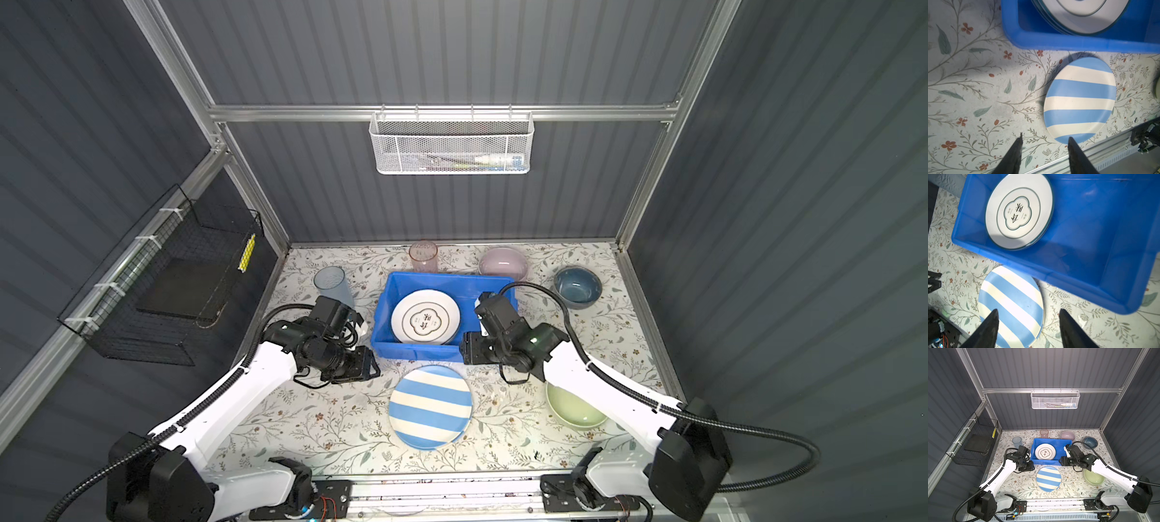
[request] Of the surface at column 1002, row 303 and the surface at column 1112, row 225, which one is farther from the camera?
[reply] surface at column 1002, row 303
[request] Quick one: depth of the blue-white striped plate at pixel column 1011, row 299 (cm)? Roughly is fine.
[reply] 26
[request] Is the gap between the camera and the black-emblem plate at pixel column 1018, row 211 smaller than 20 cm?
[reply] No
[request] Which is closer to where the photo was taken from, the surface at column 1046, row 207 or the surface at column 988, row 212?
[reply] surface at column 1046, row 207
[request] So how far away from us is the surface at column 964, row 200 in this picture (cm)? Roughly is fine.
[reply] 21
